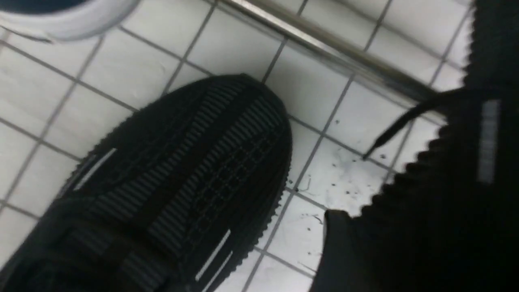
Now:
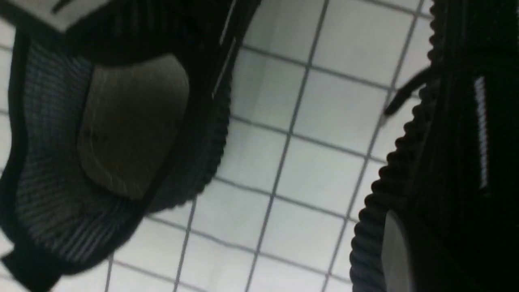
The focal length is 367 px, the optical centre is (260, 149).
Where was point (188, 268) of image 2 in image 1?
out of view
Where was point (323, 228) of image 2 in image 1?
out of view
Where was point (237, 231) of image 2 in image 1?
out of view
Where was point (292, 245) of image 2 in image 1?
out of view
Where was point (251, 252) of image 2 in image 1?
out of view
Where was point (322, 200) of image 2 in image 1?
out of view
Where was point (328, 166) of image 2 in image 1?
out of view
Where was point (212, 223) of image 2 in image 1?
out of view
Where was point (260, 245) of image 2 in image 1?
out of view
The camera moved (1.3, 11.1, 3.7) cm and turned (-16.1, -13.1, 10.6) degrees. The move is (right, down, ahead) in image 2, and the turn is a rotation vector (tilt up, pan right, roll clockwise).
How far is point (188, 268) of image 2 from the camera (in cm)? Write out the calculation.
Same point in image 1: out of view, so can't triangulate
Depth by eye ~ 23.6 cm
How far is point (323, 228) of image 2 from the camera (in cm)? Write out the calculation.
Same point in image 1: out of view, so can't triangulate
Depth by eye ~ 21.8 cm
